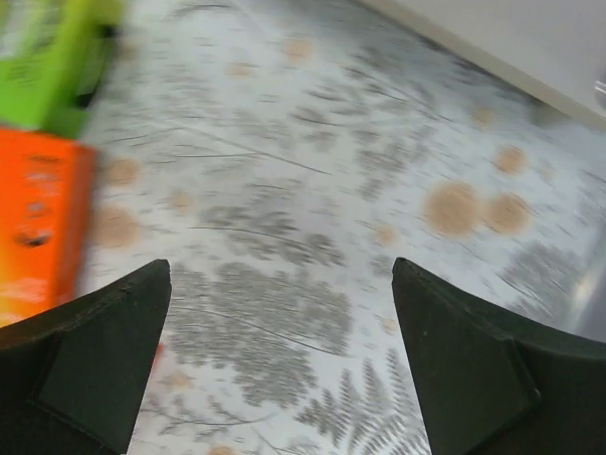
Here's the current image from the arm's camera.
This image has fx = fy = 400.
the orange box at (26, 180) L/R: Left.
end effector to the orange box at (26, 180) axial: 3.0 inches.
